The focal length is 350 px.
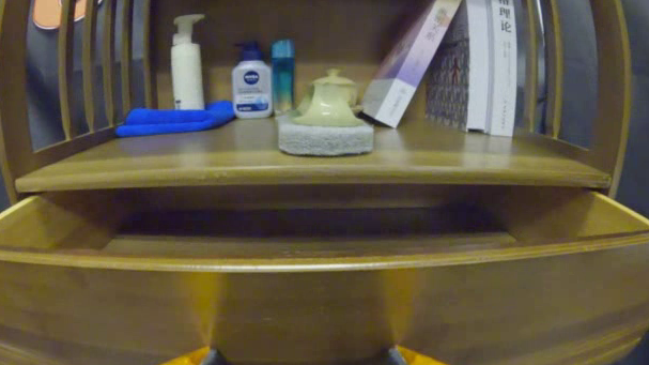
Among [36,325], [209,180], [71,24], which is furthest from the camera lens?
[71,24]

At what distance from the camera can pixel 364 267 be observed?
11.7 cm

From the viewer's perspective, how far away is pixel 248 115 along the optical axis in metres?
0.520

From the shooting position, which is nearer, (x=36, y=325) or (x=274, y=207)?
(x=36, y=325)

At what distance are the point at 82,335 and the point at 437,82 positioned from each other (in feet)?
1.798

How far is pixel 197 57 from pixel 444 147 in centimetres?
37.7

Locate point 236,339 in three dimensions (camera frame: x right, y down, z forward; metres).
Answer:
(-0.036, 0.074, 0.124)

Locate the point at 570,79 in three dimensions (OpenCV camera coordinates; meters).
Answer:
(0.700, -0.358, 0.744)

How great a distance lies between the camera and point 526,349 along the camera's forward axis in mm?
141

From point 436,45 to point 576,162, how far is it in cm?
22.9

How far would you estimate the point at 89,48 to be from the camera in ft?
1.015

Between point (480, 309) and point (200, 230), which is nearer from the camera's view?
point (480, 309)

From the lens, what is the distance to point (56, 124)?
2.607ft

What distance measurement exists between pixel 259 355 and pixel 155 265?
0.207 ft

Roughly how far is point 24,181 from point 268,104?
37.8 centimetres

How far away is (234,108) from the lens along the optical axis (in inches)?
20.29

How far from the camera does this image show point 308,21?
1.664ft

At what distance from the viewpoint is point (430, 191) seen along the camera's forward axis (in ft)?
1.466

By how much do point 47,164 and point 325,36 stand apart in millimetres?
451

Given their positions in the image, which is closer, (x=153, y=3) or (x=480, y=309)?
(x=480, y=309)

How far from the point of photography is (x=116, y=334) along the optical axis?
12.1 cm

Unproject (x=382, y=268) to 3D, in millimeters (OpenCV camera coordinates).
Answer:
(21, 34, 117)

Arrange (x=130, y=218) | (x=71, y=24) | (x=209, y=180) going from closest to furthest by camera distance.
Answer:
(x=209, y=180) → (x=71, y=24) → (x=130, y=218)
